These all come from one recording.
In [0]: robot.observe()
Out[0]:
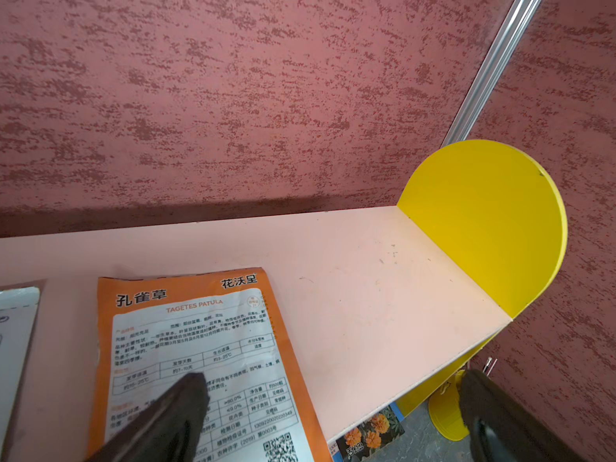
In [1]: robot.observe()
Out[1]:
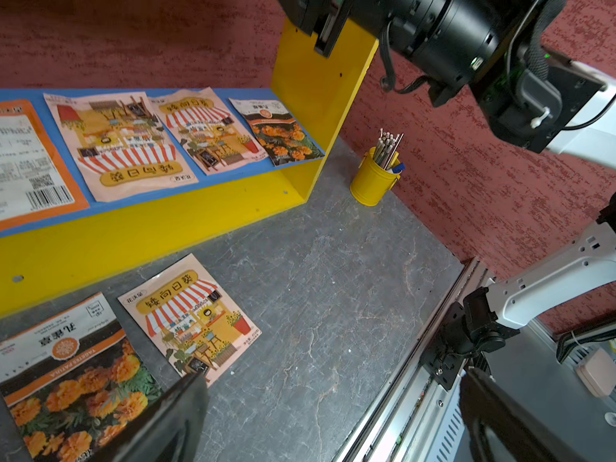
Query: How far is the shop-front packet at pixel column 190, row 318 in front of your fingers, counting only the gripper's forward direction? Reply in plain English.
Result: 23.8 centimeters.
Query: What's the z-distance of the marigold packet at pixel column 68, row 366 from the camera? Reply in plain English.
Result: 31.3 centimeters or so.
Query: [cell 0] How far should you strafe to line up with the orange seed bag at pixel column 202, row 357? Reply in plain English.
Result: Probably 7.9 centimeters to the left.
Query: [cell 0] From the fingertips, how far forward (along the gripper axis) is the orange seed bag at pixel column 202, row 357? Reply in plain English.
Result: 5.1 centimeters along the approach axis.
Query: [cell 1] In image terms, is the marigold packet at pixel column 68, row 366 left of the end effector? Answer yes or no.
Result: yes
